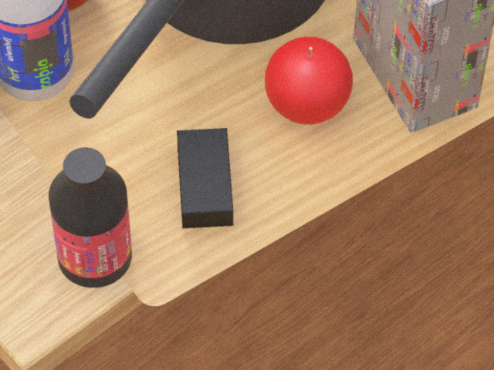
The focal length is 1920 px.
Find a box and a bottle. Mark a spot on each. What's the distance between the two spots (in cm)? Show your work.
Box: pixel (204, 178), depth: about 144.8 cm
Bottle: pixel (90, 220), depth: about 134.7 cm
Difference across the image: about 8.4 cm
Depth difference = 144.8 - 134.7 = 10.1 cm
Distance = sqrt(difference across the image^2 + depth difference^2) = sqrt(8.4^2 + 10.1^2) = 13.1 cm
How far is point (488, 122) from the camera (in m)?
2.263
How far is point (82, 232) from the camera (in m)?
1.355
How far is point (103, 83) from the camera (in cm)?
137.5
